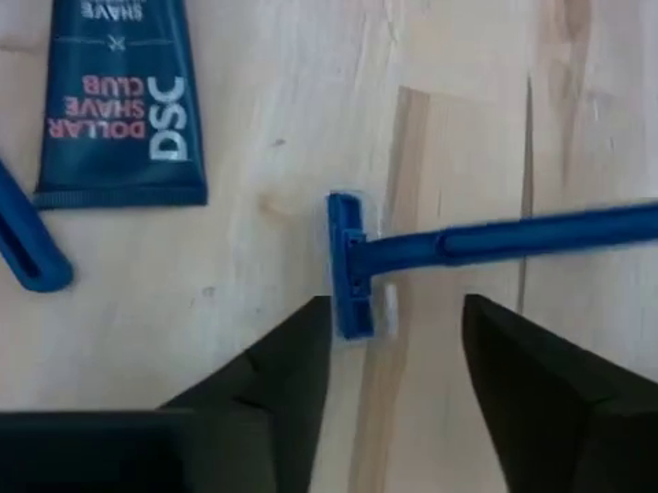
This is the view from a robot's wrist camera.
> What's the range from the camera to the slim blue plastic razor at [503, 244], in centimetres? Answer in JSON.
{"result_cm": 10.3}
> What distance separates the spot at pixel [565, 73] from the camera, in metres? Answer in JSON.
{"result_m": 0.148}
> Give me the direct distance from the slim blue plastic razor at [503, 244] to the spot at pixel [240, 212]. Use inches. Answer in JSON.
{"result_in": 2.9}
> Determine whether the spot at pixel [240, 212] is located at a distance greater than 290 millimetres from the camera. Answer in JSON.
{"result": false}
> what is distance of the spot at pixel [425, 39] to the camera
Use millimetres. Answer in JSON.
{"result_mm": 147}
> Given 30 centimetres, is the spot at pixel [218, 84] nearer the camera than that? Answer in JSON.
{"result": true}
